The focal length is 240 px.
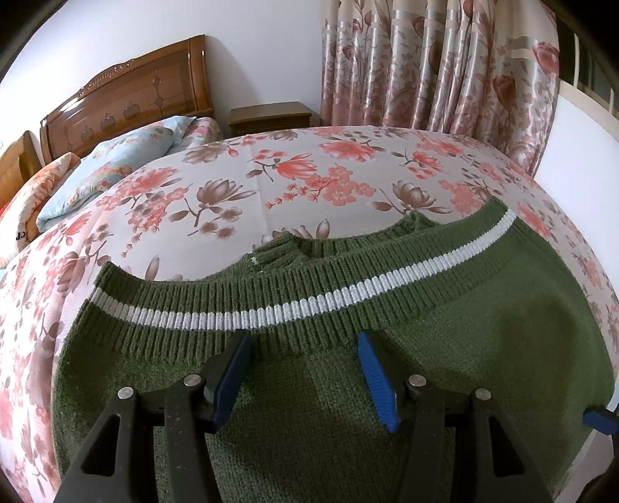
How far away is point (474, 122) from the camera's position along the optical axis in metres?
0.380

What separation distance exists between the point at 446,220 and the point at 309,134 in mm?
248

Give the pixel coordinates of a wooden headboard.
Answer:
(128, 101)

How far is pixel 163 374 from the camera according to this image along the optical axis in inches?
3.90

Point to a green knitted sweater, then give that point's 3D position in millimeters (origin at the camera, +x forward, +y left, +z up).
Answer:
[316,400], at (96, -5, -59)

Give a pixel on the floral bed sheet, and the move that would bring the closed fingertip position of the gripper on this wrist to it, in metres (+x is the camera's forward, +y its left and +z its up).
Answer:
[270, 185], offset (0.105, 0.035, 0.122)

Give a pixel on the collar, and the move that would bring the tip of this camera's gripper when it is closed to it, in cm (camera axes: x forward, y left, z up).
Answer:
[279,252], offset (2.0, 1.6, 4.6)

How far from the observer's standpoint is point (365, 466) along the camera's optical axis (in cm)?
7.3

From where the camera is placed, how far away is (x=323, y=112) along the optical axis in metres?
1.190

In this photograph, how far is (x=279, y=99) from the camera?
4.235 feet

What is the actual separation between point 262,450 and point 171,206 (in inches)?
9.40

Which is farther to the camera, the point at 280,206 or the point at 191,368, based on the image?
the point at 280,206

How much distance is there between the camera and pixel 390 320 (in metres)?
0.119

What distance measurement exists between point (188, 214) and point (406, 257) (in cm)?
19.7

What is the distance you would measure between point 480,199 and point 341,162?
0.613ft

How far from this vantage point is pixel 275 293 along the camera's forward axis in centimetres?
12.7

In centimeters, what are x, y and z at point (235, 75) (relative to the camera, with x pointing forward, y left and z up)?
(109.2, 44.3, 123.7)

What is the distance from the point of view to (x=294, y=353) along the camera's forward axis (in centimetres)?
11.0

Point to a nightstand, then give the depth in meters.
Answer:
(270,115), 1.120 meters

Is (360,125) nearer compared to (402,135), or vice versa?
(402,135)

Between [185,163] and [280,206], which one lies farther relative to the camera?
[185,163]

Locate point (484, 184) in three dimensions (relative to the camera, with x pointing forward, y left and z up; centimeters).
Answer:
(26.2, -26.7, 12.6)
